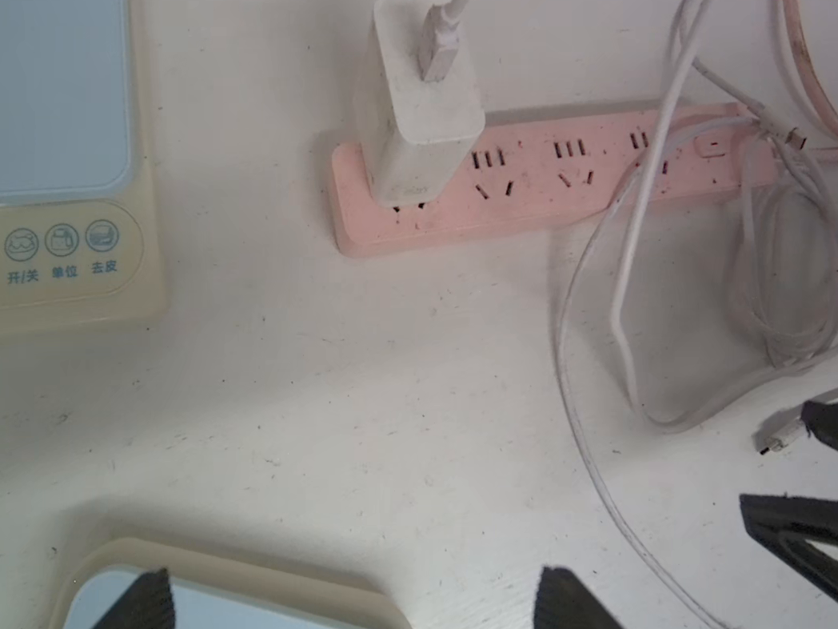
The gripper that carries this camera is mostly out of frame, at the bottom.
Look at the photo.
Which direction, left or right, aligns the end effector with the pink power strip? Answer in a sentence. Compared with the jaws, the pink power strip is off to the right.
